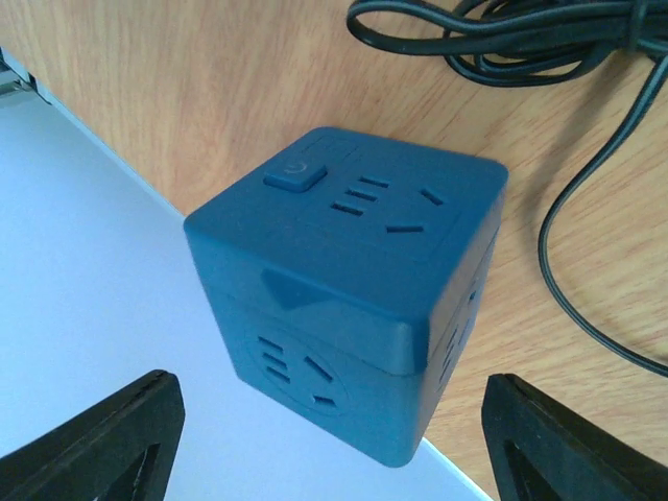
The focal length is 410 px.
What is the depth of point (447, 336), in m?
0.088
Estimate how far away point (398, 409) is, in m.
0.084
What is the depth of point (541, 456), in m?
0.068
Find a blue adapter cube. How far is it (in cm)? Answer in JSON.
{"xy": [341, 258], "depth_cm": 7.9}
